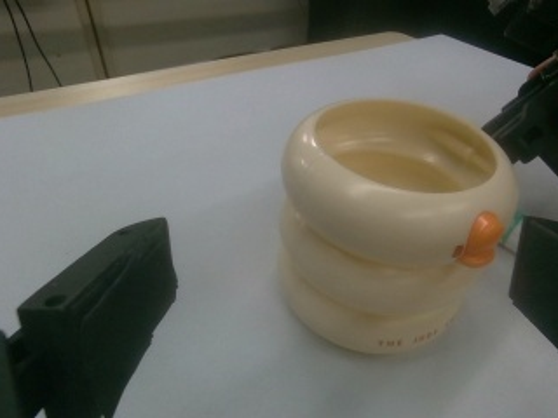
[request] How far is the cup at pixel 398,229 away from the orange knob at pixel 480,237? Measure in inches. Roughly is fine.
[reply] Roughly 1 inch.
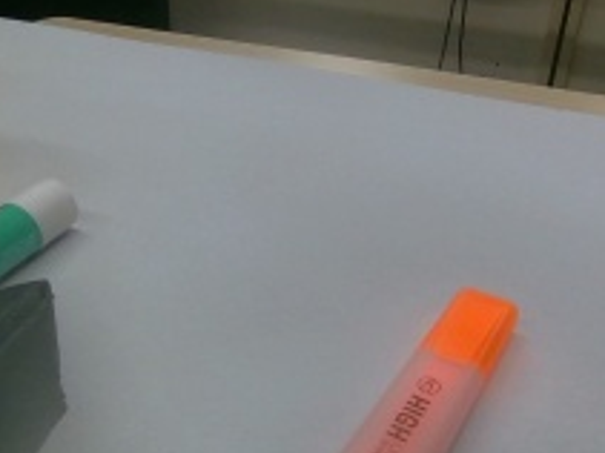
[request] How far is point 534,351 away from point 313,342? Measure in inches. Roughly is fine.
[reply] Roughly 3 inches.
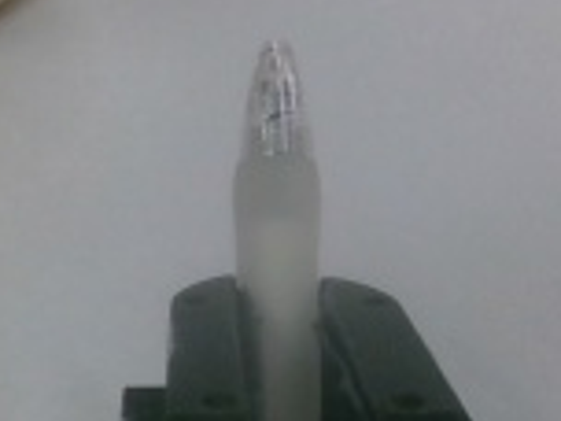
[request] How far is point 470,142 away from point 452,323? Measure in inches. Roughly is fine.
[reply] Roughly 3 inches.
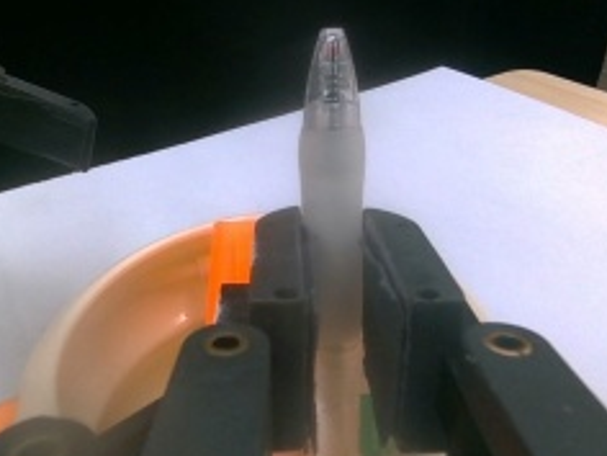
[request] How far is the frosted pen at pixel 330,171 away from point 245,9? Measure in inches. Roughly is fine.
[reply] Roughly 42 inches.
